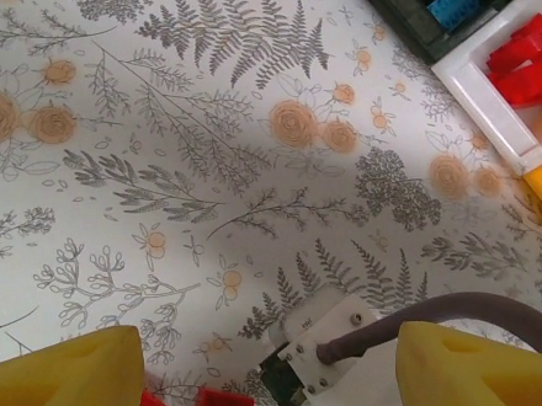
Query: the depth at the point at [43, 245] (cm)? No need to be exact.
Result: 30 cm
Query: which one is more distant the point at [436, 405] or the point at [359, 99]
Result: The point at [359, 99]
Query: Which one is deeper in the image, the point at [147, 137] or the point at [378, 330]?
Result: The point at [147, 137]
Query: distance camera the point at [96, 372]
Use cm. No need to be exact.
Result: 7 cm
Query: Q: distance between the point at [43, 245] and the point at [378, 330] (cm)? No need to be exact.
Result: 22 cm
